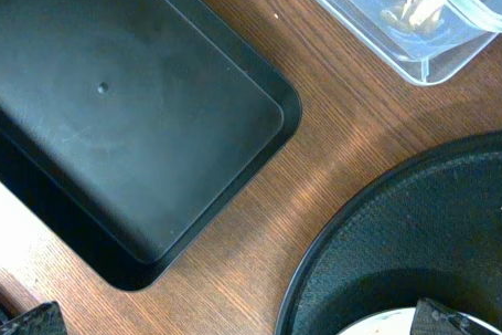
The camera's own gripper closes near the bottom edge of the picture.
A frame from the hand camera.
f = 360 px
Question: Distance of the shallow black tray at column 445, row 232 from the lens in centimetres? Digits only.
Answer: 27.3

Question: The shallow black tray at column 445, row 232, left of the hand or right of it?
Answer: right

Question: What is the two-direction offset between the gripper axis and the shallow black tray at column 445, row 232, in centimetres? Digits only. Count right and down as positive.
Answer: 15.6, 7.5

